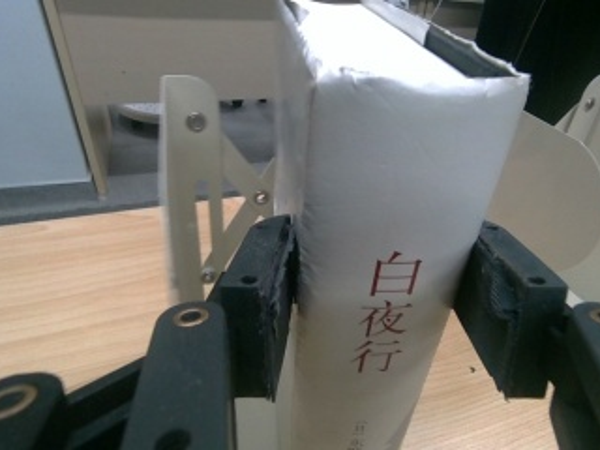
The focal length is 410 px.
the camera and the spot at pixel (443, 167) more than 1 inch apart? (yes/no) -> Yes
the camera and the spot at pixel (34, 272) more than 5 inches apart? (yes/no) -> Yes
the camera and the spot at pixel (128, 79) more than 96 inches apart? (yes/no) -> No
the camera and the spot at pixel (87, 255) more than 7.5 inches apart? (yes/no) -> Yes
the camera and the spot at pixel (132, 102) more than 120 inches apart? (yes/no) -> No
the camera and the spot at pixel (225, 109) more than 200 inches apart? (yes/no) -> No
